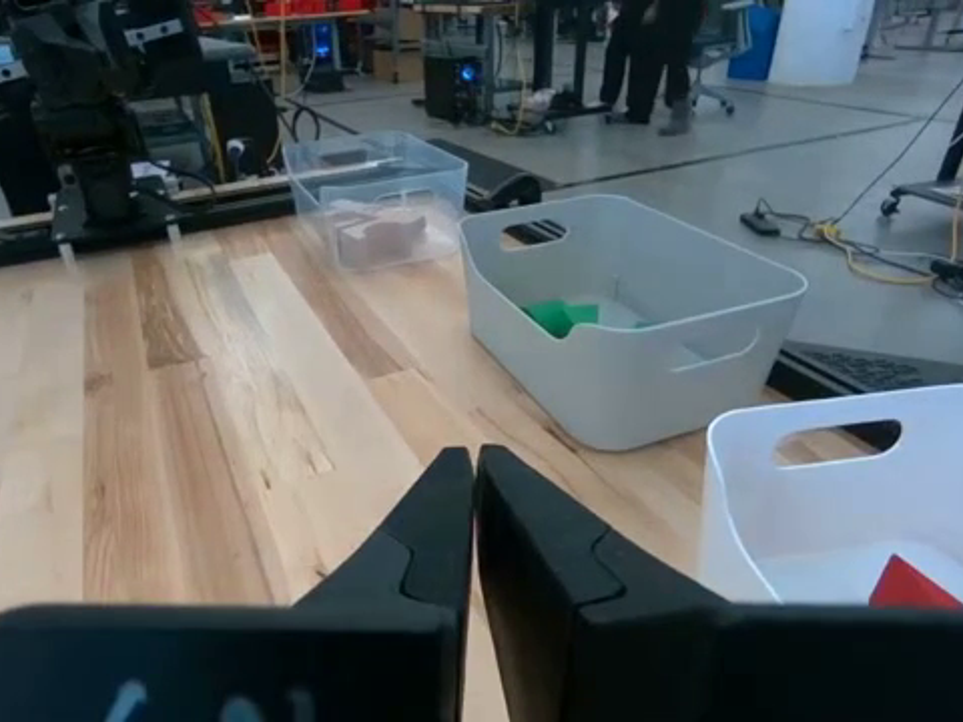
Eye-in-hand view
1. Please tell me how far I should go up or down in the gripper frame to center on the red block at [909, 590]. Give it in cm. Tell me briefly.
About 10.4 cm down.
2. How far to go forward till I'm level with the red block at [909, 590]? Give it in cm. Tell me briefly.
Approx. 9.2 cm.
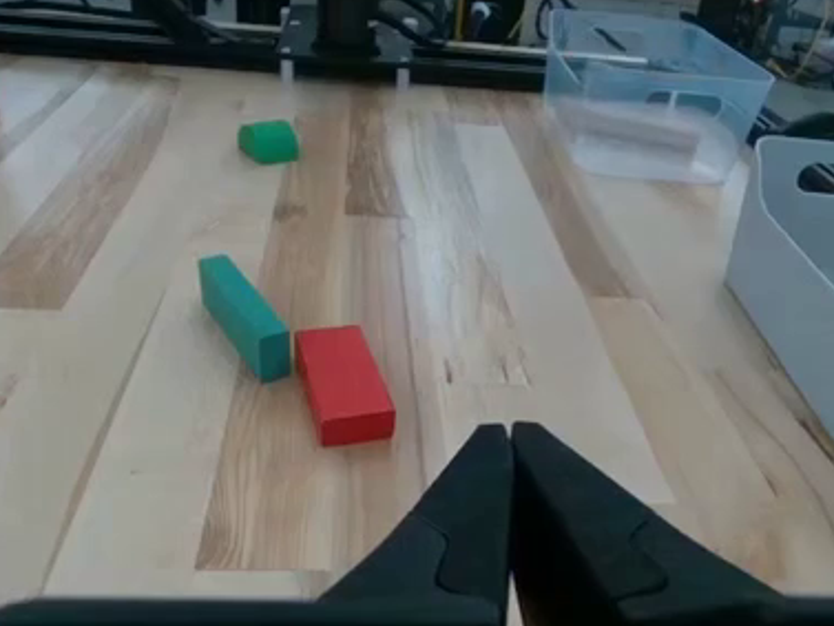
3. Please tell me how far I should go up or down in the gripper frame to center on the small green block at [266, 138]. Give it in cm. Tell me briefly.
About 0.8 cm up.
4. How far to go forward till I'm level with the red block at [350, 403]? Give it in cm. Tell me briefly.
Approx. 16.1 cm.
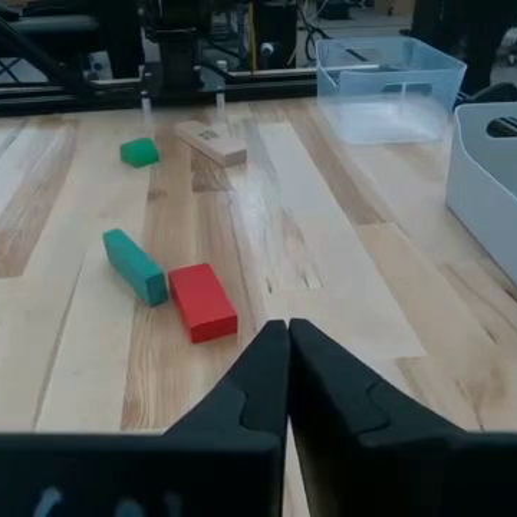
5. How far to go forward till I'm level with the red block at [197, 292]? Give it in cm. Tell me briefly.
Approx. 18.2 cm.
